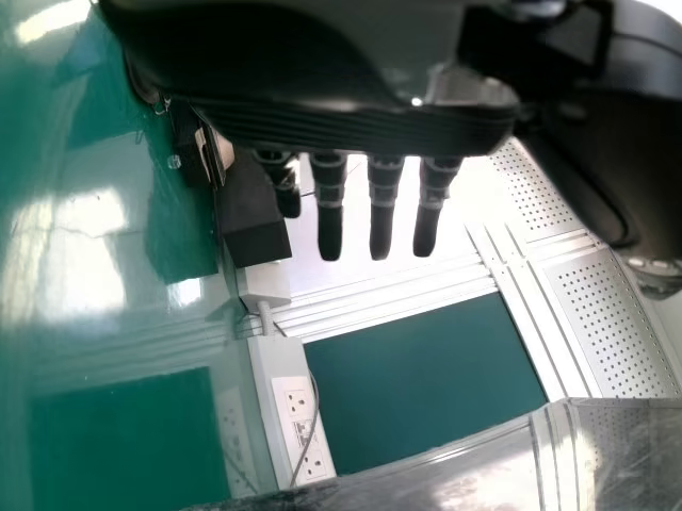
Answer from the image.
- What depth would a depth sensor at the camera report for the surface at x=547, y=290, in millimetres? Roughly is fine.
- roughly 872 mm
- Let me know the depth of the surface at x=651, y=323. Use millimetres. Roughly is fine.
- roughly 831 mm
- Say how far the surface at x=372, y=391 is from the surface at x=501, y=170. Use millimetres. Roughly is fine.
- roughly 696 mm
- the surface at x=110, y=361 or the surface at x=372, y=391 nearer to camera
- the surface at x=110, y=361
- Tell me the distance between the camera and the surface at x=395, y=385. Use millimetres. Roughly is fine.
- roughly 751 mm
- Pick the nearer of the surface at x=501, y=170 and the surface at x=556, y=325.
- the surface at x=556, y=325
